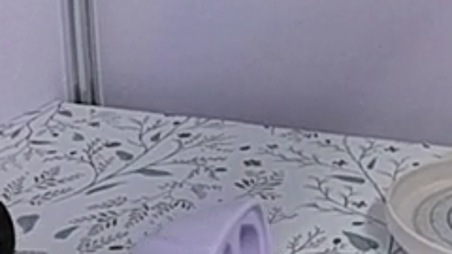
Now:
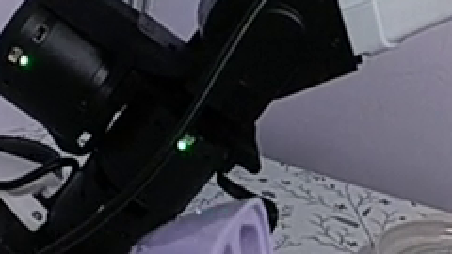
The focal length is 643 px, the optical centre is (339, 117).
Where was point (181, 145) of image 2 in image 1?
moved
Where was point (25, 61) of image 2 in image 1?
moved
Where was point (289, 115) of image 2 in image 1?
[266, 71]
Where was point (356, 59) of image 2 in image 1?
moved
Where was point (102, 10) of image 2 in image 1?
moved
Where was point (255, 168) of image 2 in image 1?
moved
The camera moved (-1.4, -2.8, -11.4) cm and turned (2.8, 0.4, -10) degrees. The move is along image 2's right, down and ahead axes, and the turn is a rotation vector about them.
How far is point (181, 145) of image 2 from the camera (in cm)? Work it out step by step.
Match in image 1: it moved, so can't triangulate
Depth ≈ 29.0 cm
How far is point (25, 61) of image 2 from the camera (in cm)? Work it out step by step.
Match in image 1: it moved, so can't triangulate
Depth ≈ 25.7 cm
